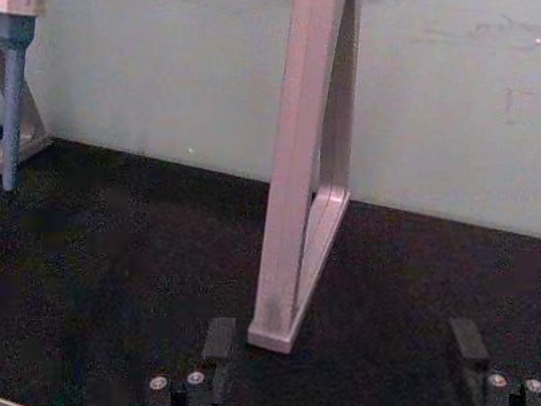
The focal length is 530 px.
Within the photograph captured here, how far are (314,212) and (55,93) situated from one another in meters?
0.269

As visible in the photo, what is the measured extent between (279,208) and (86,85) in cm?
27.9

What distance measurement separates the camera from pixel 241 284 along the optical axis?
1.149 feet

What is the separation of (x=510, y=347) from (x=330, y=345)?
0.109 metres

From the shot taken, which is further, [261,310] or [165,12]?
[165,12]

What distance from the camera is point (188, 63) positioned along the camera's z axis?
1.415 feet

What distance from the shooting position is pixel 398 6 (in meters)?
0.354

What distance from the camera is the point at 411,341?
1.025 ft

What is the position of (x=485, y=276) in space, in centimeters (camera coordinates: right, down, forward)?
(15.0, 5.1, 35.9)

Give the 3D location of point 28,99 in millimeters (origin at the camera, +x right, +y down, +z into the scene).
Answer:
(-207, -89, 466)

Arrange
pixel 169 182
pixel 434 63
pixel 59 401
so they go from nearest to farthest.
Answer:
pixel 59 401 → pixel 434 63 → pixel 169 182

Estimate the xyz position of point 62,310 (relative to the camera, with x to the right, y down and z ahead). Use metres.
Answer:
(-0.123, 0.063, 0.329)

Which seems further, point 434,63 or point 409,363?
point 434,63

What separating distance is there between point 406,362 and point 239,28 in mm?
267

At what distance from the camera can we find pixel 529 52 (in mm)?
341

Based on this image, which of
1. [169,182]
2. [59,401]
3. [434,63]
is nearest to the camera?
[59,401]

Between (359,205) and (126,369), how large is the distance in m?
0.218

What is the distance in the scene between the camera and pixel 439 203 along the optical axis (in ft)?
1.376

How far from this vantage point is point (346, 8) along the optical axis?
0.274 m

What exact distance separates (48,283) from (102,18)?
0.220 meters

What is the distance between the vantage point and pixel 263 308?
0.983 ft

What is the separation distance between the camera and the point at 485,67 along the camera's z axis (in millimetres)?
356
